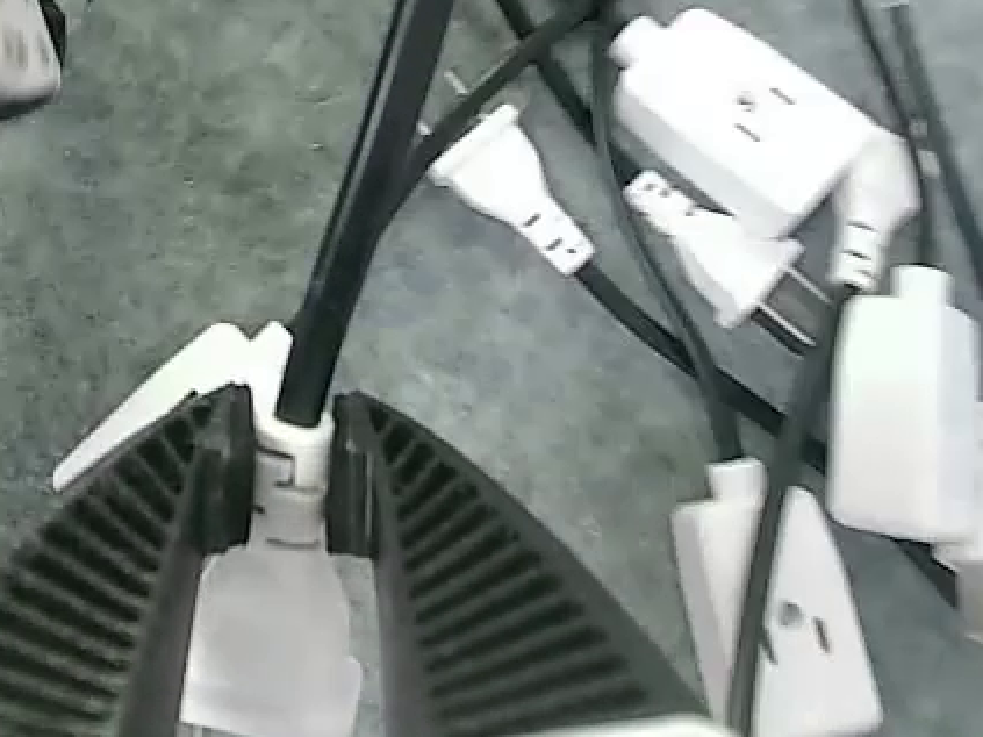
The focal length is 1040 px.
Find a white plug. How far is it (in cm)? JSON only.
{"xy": [907, 375], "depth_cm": 22.2}
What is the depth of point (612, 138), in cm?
25.1
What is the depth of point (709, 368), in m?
0.240
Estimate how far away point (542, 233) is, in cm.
23.8
